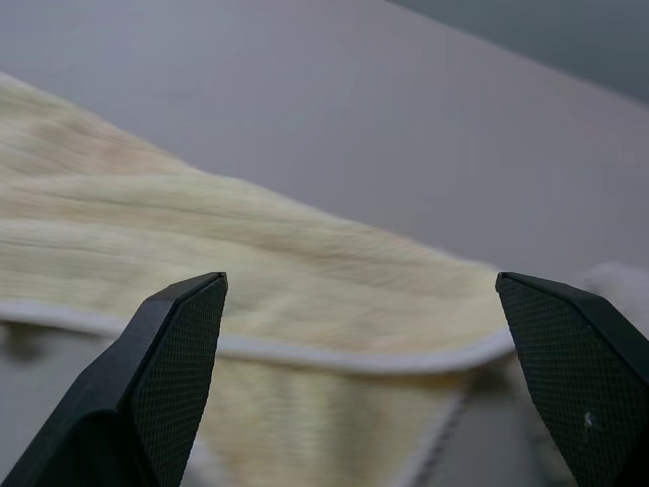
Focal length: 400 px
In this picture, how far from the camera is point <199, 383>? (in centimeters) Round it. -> Roughly 8 centimeters from the viewpoint.
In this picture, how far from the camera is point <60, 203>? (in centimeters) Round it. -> Roughly 20 centimeters from the viewpoint.
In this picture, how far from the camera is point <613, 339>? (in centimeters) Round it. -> Roughly 6 centimeters from the viewpoint.
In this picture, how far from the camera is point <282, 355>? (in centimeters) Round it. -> Roughly 17 centimeters from the viewpoint.
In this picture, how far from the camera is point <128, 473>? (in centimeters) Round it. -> Roughly 6 centimeters from the viewpoint.
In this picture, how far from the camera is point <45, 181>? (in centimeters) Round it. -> Roughly 21 centimeters from the viewpoint.
